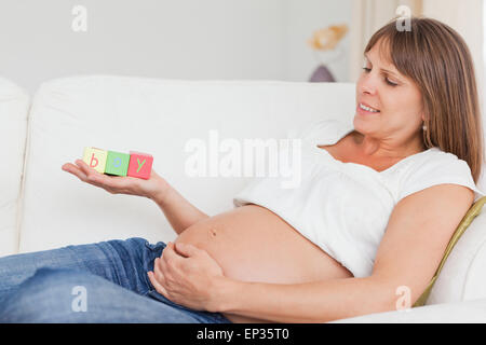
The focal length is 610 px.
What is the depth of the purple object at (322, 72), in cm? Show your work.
Opposite edges: (308, 80), (335, 80)
Real span ~ 16.3 cm
Span in pixels = 335 - 308 = 27 px
Depth = focal length * real span / span in pixels = 610 * 16.3 / 27 = 368.3 cm
